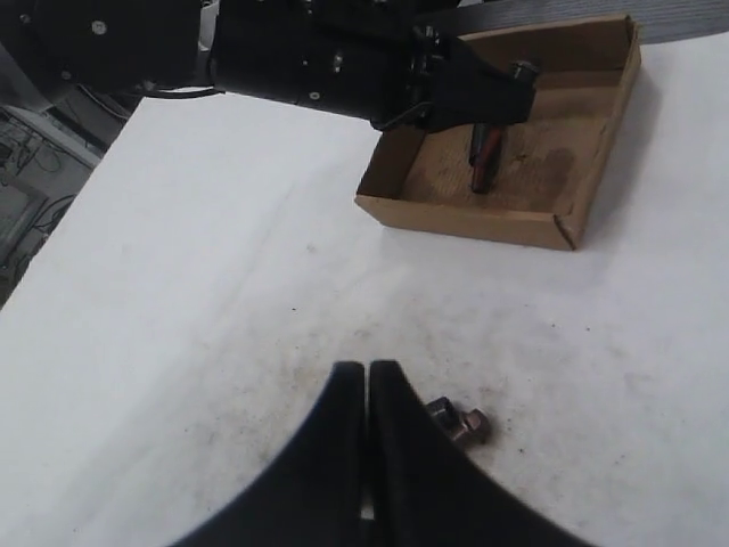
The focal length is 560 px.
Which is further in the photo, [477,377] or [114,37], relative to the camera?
[477,377]

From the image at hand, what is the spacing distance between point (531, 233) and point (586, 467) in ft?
0.427

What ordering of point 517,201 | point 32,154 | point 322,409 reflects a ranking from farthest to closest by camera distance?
1. point 32,154
2. point 517,201
3. point 322,409

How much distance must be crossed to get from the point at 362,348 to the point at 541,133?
7.66 inches

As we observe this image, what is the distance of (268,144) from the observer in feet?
1.880

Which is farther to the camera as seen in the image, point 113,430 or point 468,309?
point 113,430

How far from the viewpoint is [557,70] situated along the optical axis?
1.347ft

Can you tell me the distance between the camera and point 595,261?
32.7cm

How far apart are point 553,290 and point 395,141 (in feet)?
0.560

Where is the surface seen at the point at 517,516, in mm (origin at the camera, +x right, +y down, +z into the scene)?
(18, 31, 65)

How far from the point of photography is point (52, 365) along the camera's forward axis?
1.900 feet

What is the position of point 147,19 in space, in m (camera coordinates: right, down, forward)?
(-0.098, -0.102, 0.251)

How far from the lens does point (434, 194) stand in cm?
41.8

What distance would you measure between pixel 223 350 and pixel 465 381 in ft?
0.700

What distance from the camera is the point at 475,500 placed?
69 millimetres

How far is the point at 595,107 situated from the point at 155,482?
415mm

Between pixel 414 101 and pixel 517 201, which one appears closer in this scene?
pixel 414 101

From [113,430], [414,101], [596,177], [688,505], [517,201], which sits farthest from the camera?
[113,430]

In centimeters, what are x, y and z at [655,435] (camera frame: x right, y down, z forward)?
(13.8, 8.9, 26.8)

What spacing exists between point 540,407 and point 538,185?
0.147m

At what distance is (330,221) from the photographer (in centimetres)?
46.5

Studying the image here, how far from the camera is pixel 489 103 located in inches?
12.78

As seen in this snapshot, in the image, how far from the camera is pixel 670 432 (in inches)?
10.44
